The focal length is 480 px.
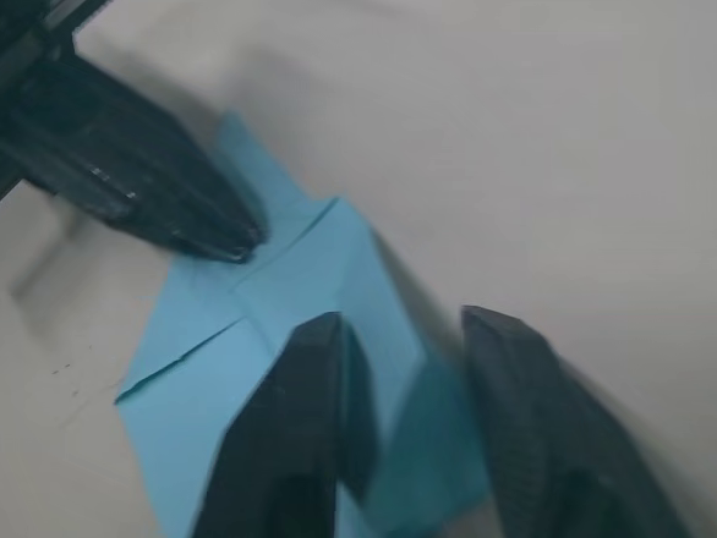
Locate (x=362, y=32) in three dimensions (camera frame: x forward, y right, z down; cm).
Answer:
(16.4, 0.2, -8.1)

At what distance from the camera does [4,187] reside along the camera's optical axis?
14.7 centimetres

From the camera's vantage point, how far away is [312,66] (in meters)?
0.163

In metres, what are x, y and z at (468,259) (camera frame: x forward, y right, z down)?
(0.112, 0.026, -0.002)

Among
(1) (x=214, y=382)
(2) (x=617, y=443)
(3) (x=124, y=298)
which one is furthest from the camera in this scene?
(3) (x=124, y=298)

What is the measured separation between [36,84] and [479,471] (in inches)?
5.45

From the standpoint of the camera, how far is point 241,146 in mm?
155

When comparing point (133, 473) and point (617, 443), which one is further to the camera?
point (133, 473)

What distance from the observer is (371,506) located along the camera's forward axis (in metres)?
0.080

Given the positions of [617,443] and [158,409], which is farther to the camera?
[158,409]

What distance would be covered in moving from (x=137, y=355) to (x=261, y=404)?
0.081 metres

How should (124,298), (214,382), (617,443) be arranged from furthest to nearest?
(124,298) → (214,382) → (617,443)

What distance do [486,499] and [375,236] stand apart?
6.5 centimetres

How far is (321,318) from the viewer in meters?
0.084

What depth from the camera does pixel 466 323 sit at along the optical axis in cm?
8.7

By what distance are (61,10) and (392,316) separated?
11.8 centimetres

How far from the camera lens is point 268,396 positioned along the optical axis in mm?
69

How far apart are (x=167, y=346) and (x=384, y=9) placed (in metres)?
0.132

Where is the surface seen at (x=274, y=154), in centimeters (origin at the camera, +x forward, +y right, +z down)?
(14.8, -2.6, -3.5)

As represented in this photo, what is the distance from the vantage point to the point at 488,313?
8.8 cm

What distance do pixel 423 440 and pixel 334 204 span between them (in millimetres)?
70

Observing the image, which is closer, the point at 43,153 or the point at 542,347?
the point at 542,347

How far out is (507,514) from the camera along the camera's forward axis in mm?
69
